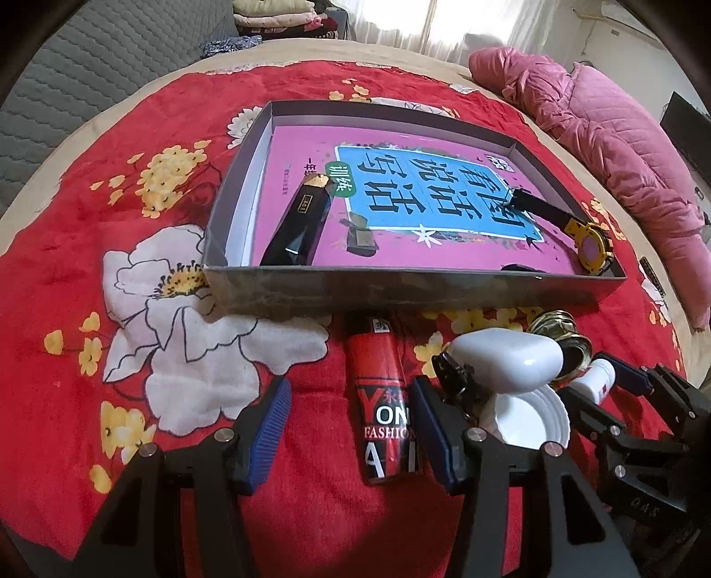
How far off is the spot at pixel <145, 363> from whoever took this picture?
9 cm
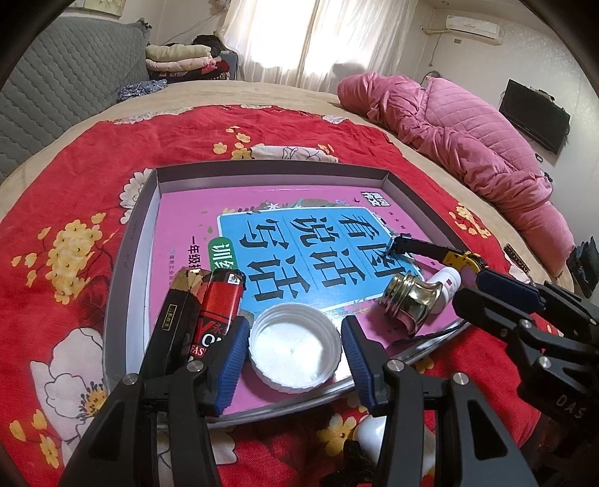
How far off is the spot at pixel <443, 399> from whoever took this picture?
6 cm
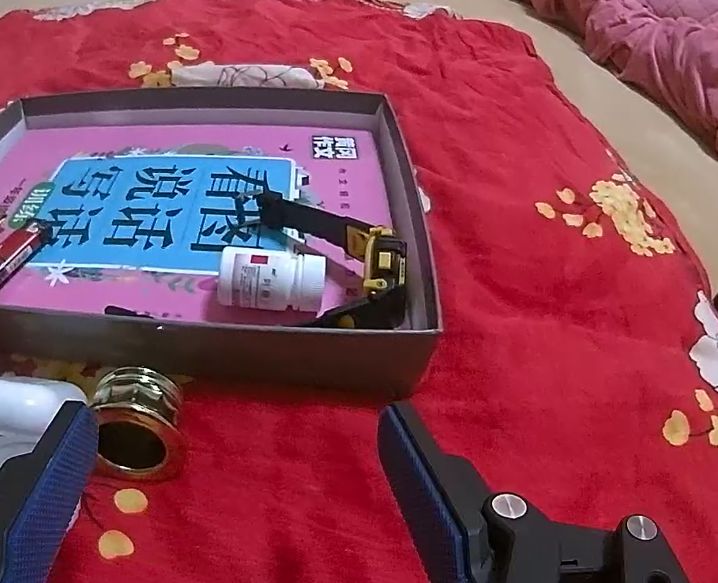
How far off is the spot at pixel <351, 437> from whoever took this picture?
19 cm
